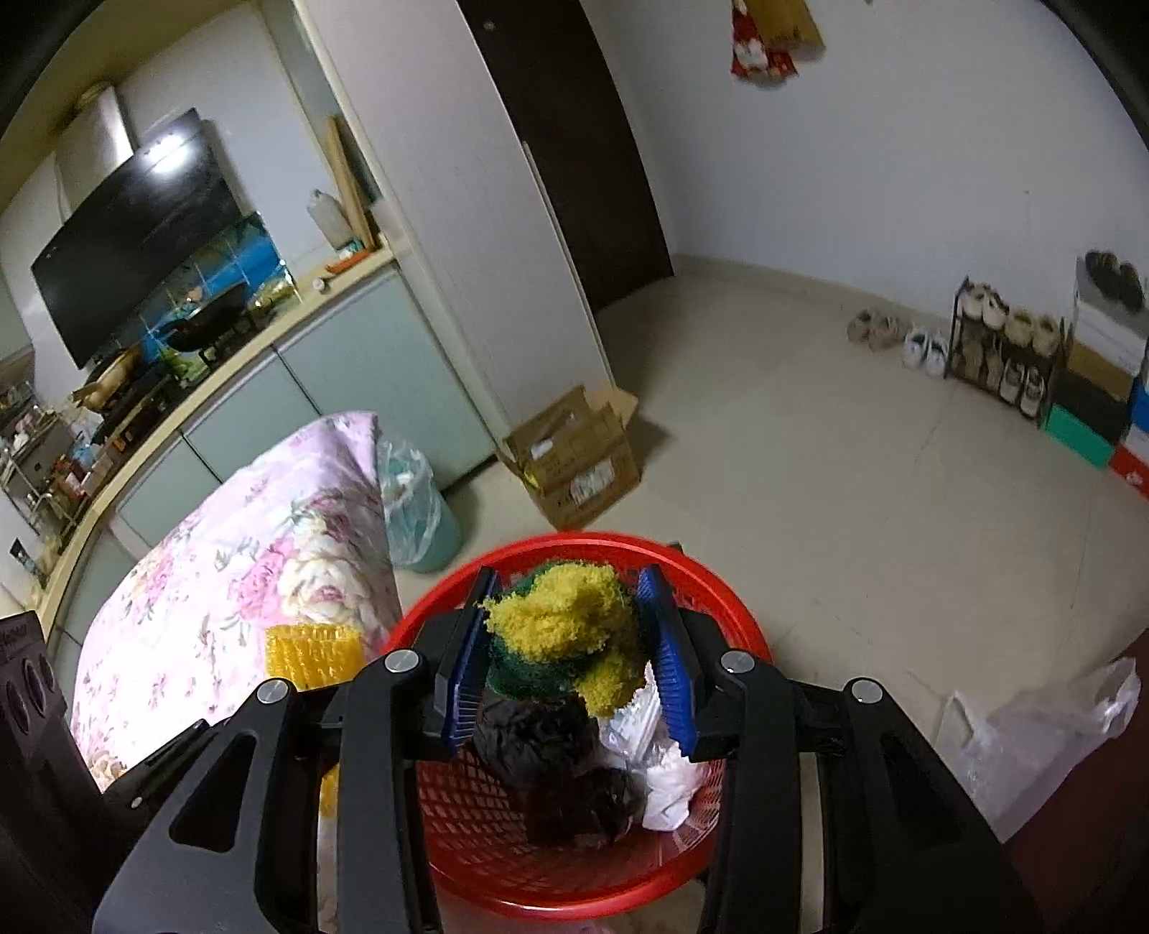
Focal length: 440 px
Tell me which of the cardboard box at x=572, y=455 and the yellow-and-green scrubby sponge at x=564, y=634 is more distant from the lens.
The cardboard box.
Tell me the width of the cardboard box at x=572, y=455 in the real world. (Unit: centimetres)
31.6 cm.
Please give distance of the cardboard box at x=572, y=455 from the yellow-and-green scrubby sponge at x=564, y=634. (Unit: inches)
37.0 in.
